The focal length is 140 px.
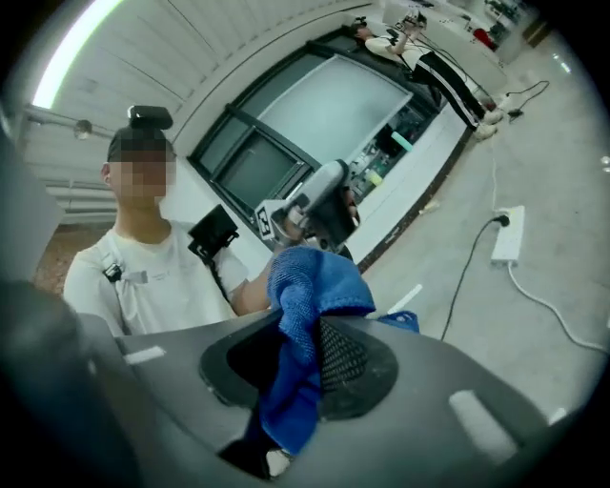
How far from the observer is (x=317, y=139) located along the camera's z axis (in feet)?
4.396

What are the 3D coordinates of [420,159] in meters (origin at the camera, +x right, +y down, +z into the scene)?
(0.939, -0.645, 0.872)

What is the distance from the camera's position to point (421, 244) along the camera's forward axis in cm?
69.2

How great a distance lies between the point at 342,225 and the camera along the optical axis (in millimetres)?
208

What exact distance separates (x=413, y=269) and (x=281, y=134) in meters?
1.588

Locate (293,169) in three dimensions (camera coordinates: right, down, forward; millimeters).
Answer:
(-97, -709, 1347)

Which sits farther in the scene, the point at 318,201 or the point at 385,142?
the point at 385,142

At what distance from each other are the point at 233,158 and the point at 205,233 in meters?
1.629

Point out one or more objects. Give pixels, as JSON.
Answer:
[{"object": "cloth", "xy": [315, 282]}]

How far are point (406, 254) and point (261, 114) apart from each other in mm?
2100

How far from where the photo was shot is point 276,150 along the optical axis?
1.416 metres

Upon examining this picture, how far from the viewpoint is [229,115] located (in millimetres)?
1485

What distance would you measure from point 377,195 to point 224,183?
5.374ft

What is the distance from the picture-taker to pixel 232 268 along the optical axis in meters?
0.353

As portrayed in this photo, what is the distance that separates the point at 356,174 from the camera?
1308 mm

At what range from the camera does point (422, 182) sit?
2.906 ft

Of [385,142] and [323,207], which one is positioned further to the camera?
[385,142]

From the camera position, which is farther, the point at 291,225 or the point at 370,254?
the point at 370,254
